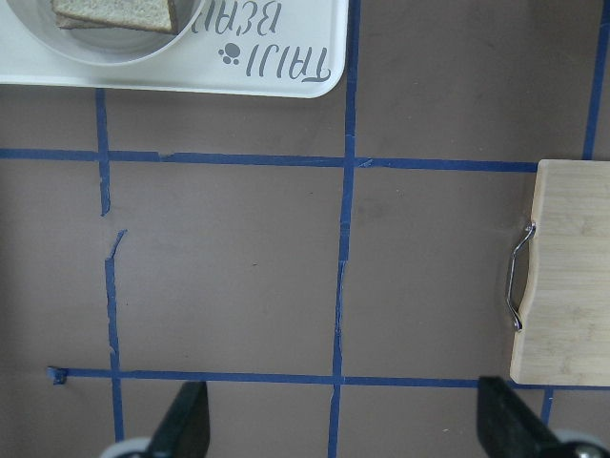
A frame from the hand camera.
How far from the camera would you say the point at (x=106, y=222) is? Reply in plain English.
Roughly 45.0 centimetres.

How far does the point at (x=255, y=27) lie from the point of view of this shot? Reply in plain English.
It's 41.7 centimetres away.

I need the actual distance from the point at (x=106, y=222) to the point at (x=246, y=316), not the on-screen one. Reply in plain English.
It comes to 17.3 centimetres.

